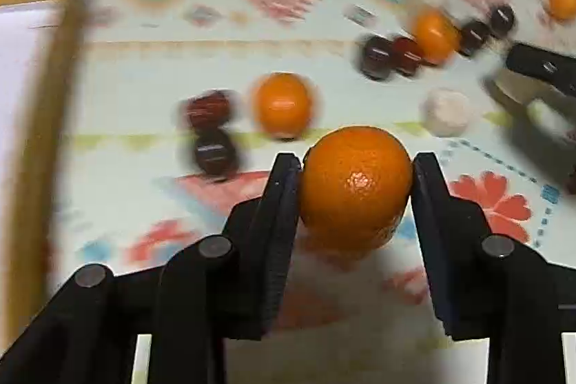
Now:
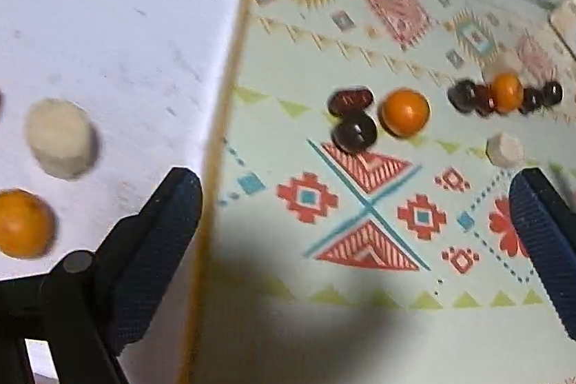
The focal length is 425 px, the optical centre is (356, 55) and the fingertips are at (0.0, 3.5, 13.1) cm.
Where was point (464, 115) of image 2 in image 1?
[381, 83]
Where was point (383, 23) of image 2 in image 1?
[255, 3]
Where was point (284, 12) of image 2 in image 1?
[128, 29]
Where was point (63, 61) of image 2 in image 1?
out of view
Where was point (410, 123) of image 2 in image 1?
[290, 118]
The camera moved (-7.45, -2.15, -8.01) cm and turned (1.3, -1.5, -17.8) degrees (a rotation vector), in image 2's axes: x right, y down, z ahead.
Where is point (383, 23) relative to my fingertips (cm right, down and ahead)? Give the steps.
Match in image 1: (255, 3)
Lens distortion: small
Without the rotation = (255, 3) rotated by (-1.3, 1.5, 17.8) degrees = (286, -14)
Disparity in x = 286 - 383 = -97 px
Pixels from centre = 286 - 356 = -70 px
Depth = (focal length × move right - pixels from centre × move ahead) / disparity = (425 × (-7.45) - (-70) × (-8.01)) / (-97) = (-3166.25 - 560.7) / (-97) = -3726.95 / (-97) = 38.4 cm
Right of the camera = (x - centre x) × depth / focal length = (383 - 356) × 38.4 / 425 = 2.4 cm
Down from the camera = (y - centre y) × depth / focal length = (23 - 55) × 38.4 / 425 = -2.9 cm
Offset = (right, down, depth) - fingertips = (2.4, -2.9, 38.4) - (0.0, 3.5, 13.1) = (2.4, -6.4, 25.3) cm
Between the fingers? no
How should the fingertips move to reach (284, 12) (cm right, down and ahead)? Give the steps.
Match in image 1: (128, 29)
Lens distortion: too large to triangulate
Depth by eye ≈ 33.4 cm
Right of the camera = (x - centre x) × depth / focal length = (284 - 356) × 33.4 / 425 = -5.7 cm
Down from the camera = (y - centre y) × depth / focal length = (12 - 55) × 33.4 / 425 = -3.4 cm
Offset = (right, down, depth) - fingertips = (-5.7, -3.4, 33.4) - (0.0, 3.5, 13.1) = (-5.7, -6.9, 20.3) cm
Between the fingers? no
